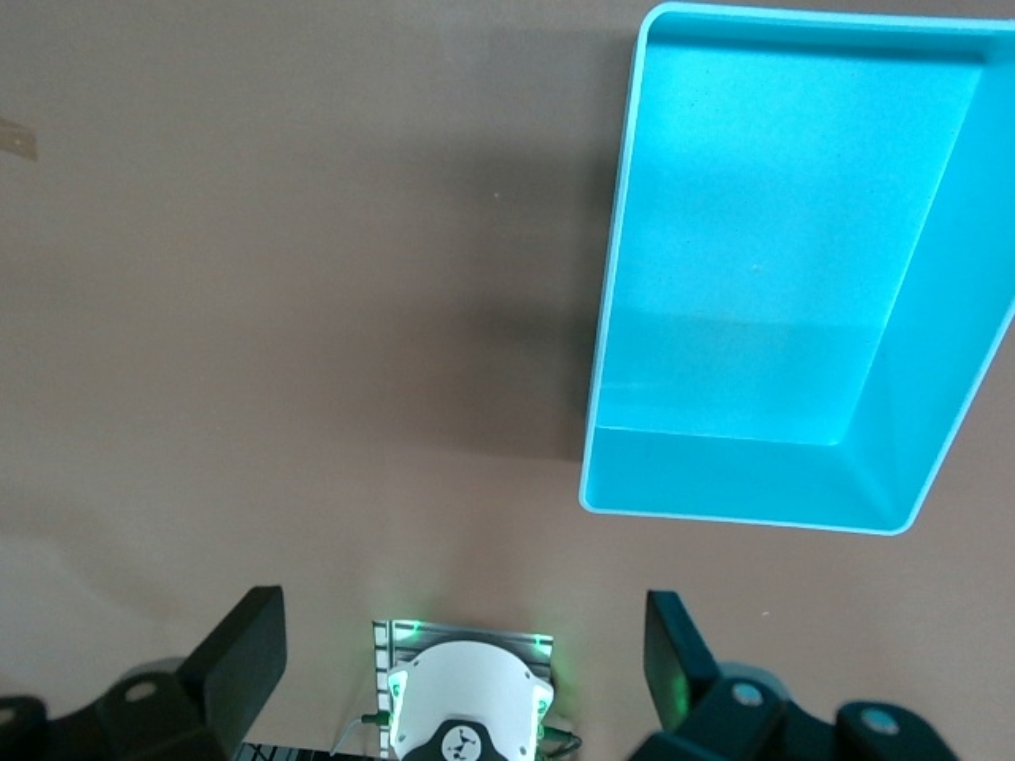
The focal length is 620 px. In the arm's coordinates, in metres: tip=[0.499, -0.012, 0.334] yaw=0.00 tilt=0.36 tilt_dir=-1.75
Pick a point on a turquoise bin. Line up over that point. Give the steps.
Turquoise bin: at (809, 292)
Going straight down, the gripper lands at: (520, 260)
Gap right in the picture: about 0.220 m
Gap up in the picture: about -0.023 m
Picture right, in the arm's axes = (cos(yaw), sin(yaw)) = (cos(0.00), sin(0.00)) = (1.000, 0.000)
Picture up, in the arm's axes = (-sin(yaw), cos(yaw)) = (0.000, 1.000)
Move = gap right * picture right + gap up * picture up = 0.220 * (1.000, 0.000) + (-0.023) * (0.000, 1.000) = (0.220, -0.023) m
New position = tip + move = (0.499, -0.012) + (0.220, -0.023) = (0.719, -0.035) m
Length of the move = sqrt(0.220^2 + (-0.023)^2) = 0.221 m
Lined up before moving (within 0.02 m)? 0.221 >= 0.02, so no
